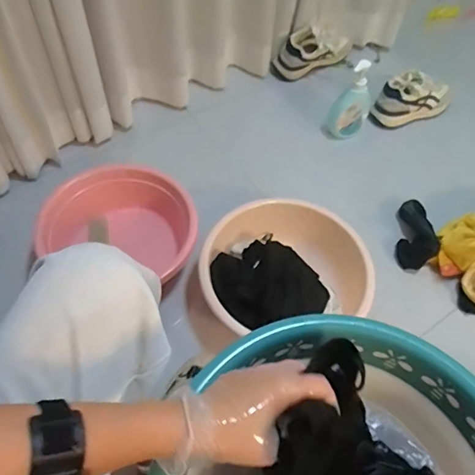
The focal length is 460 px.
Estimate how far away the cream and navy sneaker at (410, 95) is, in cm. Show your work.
Opposite edges: (370, 110), (449, 87)
Actual size across the line of sight ≈ 22.6 cm
Apparent size = √((449 - 370)² + (110 - 87)²) = 82 px
Depth = focal length · actual size / apparent size = 460 · 22.6 / 82 = 126.8 cm
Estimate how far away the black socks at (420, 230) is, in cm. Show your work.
Opposite edges: (417, 200), (413, 270)
Actual size across the line of sight ≈ 15.6 cm
Apparent size = √((417 - 413)² + (270 - 200)²) = 70 px
Depth = focal length · actual size / apparent size = 460 · 15.6 / 70 = 102.5 cm
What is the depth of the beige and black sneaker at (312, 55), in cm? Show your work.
Opposite edges: (275, 70), (349, 39)
Actual size across the line of sight ≈ 23.7 cm
Apparent size = √((349 - 275)² + (70 - 39)²) = 80 px
Depth = focal length · actual size / apparent size = 460 · 23.7 / 80 = 136.3 cm
